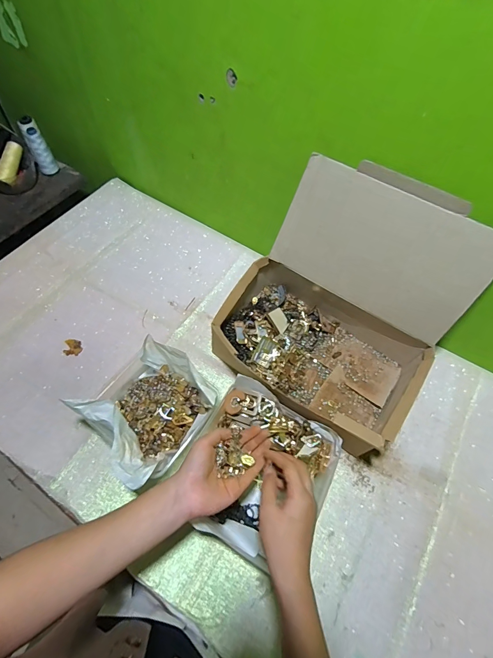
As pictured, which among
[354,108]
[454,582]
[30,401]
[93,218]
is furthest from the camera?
[93,218]

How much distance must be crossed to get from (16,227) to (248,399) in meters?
0.712

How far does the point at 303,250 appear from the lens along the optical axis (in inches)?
22.92

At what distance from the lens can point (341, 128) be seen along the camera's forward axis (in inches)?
18.07

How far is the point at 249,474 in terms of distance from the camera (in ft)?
1.414

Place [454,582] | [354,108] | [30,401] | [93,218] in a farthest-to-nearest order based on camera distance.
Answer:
1. [93,218]
2. [30,401]
3. [454,582]
4. [354,108]

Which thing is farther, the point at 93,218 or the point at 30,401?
the point at 93,218

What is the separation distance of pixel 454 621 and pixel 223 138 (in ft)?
2.653

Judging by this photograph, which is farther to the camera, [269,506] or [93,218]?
[93,218]

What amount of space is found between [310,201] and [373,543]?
1.742ft

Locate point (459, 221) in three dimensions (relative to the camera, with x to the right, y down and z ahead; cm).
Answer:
(29.1, -14.9, 45.8)

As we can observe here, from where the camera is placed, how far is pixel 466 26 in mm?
324

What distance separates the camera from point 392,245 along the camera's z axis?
51.1cm

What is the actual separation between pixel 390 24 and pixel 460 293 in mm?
350

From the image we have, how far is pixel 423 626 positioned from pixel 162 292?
2.191ft

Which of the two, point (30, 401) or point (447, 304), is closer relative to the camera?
point (447, 304)

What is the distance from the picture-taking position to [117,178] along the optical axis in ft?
2.673

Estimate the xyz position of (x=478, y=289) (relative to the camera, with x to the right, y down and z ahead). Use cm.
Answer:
(32.8, -5.7, 47.9)

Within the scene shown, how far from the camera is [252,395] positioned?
1.719 ft

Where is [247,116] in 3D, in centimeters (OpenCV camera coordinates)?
(0.2, -34.8, 52.1)

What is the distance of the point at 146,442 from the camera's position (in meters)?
0.527

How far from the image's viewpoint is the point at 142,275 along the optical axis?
70.8 cm

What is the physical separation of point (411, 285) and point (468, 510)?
14.08 inches
